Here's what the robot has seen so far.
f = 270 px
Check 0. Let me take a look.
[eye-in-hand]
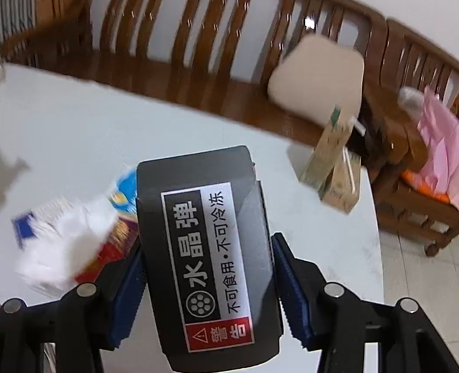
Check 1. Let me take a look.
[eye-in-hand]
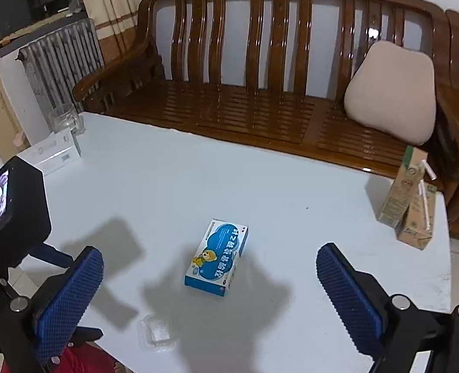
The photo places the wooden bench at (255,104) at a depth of 1180 millimetres.
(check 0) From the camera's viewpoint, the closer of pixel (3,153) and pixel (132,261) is pixel (132,261).
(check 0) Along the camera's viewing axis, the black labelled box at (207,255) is 94 millimetres out.
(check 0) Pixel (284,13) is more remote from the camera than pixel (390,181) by 233 millimetres.
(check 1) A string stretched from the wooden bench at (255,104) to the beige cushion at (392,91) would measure 613 millimetres.
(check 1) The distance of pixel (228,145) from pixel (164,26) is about 1198 millimetres.
